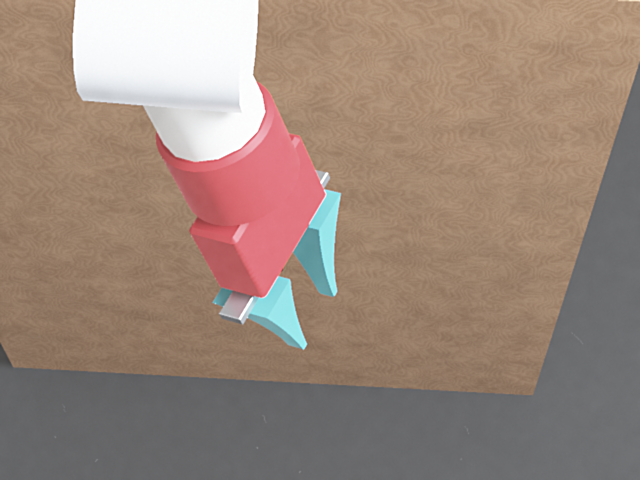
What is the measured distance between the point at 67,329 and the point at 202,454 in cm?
22.7

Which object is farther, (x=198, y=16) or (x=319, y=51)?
(x=319, y=51)

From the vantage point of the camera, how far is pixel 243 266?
3.322ft

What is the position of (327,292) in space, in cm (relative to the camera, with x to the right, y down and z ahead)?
(0.5, 3.3, 112.9)

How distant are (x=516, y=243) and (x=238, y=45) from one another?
836 mm

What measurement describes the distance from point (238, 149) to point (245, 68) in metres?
0.056

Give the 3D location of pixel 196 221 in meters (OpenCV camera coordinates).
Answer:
(-0.070, -0.010, 1.011)

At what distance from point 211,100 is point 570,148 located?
642 millimetres

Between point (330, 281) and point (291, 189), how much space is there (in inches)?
5.22

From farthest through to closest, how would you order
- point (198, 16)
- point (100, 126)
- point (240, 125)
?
point (100, 126), point (240, 125), point (198, 16)

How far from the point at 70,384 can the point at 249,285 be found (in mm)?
1123

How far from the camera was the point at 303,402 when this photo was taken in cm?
210.2

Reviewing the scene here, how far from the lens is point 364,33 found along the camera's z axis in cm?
133.5

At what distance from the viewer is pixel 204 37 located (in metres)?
0.888

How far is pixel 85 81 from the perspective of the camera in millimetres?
906

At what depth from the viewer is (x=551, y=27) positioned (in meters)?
1.311

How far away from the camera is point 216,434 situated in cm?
208.7

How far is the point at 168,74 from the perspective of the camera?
0.896 meters

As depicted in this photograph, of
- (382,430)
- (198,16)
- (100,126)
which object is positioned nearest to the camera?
(198,16)

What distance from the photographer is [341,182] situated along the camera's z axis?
5.194ft

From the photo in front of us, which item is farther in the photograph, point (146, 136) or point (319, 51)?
point (146, 136)

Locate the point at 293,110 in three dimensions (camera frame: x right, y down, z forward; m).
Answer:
(-0.022, -0.106, 1.459)

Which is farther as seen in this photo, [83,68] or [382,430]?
[382,430]
